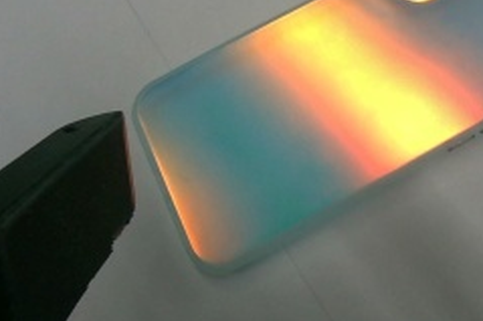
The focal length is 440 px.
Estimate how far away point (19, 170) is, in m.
0.07
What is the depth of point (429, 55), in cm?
15.9
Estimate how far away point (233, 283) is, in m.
0.15
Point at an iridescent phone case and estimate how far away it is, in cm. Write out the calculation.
Pixel: (354, 95)
Edge pixels: (297, 8), (390, 173)
Size in pixels = √((390 − 297)² + (173 − 8)²) = 189 px
Real size ≈ 7.1 cm
Distance from the camera = focal length × real size ÷ size in pixels = 440 × 7.1 ÷ 189 = 16.5 cm
